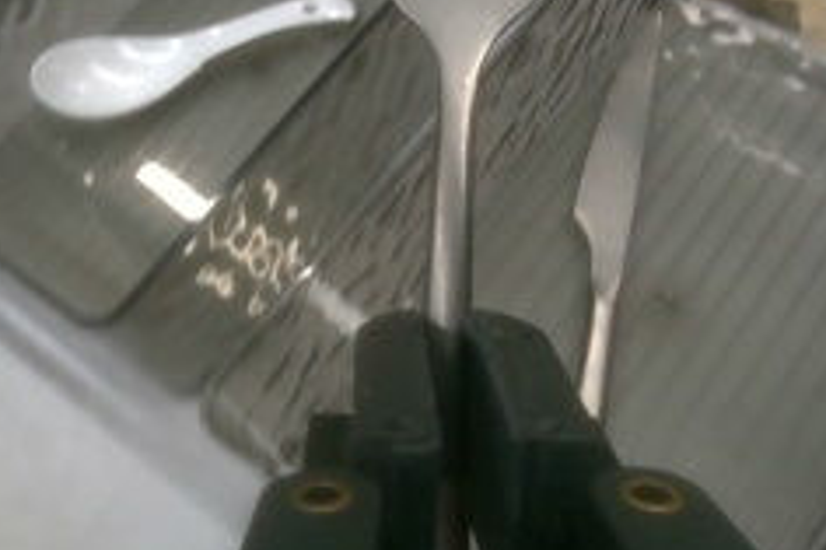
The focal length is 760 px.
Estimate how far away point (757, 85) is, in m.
0.296
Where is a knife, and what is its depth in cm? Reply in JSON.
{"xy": [614, 229], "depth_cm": 27.8}
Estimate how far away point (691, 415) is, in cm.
25.1
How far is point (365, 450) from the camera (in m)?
0.076
